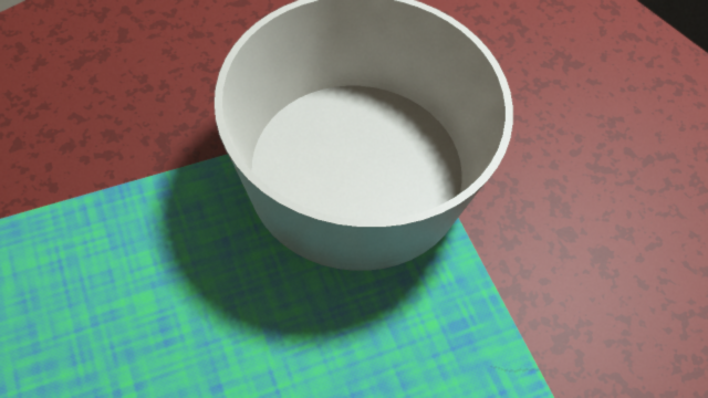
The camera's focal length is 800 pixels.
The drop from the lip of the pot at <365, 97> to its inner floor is 4.2cm.
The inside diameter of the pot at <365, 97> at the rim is 9.5cm.
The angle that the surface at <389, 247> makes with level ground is 80°.
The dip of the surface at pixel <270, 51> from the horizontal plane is 80°.
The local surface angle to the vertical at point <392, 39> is 10°.
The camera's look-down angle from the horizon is 58°.
